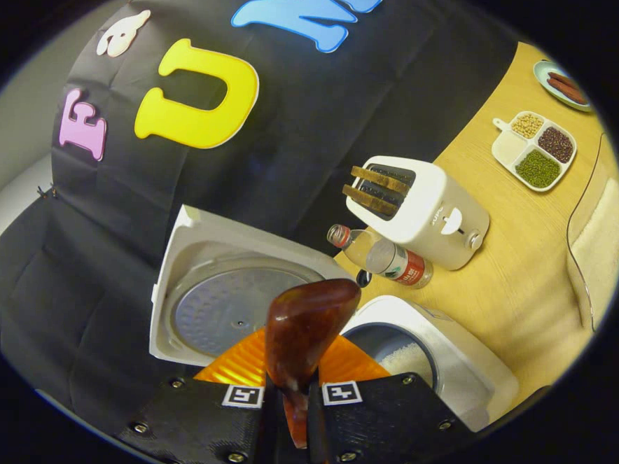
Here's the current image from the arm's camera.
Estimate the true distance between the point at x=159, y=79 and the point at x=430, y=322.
~737 millimeters
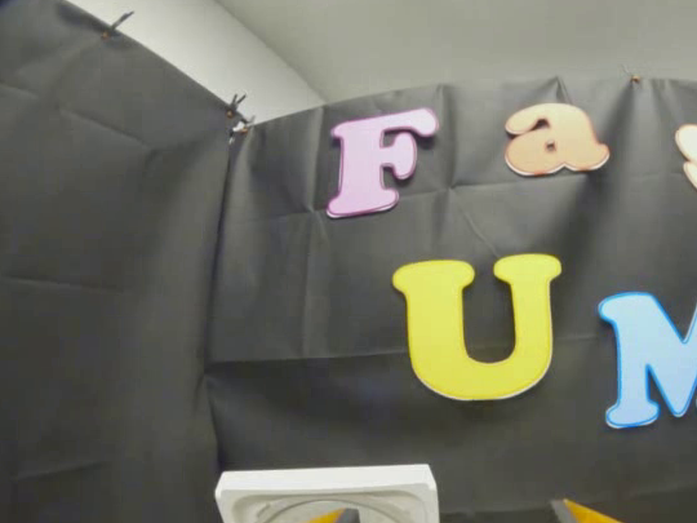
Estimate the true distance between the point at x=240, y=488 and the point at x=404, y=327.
~591 millimeters
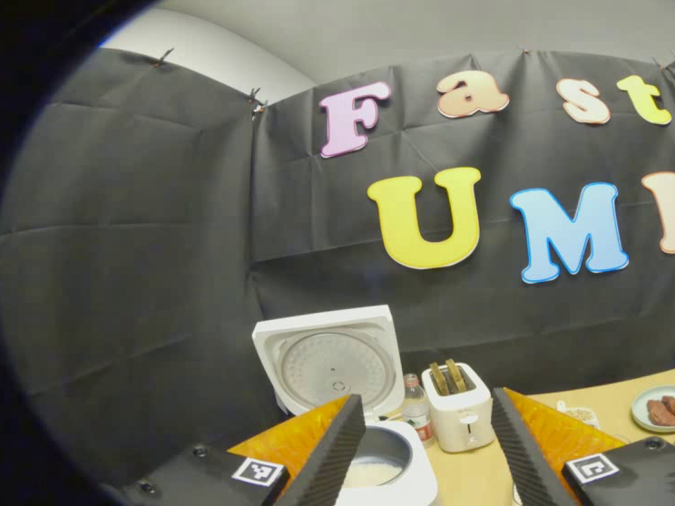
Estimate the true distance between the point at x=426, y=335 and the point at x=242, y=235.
~832 millimeters
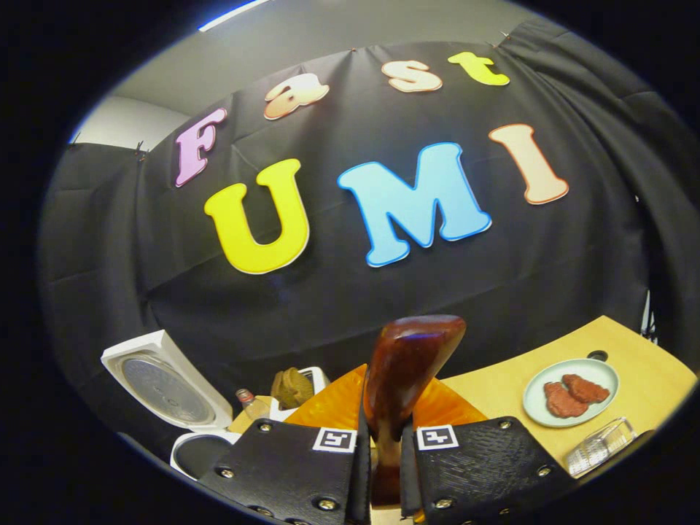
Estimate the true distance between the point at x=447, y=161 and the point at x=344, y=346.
~621 millimeters
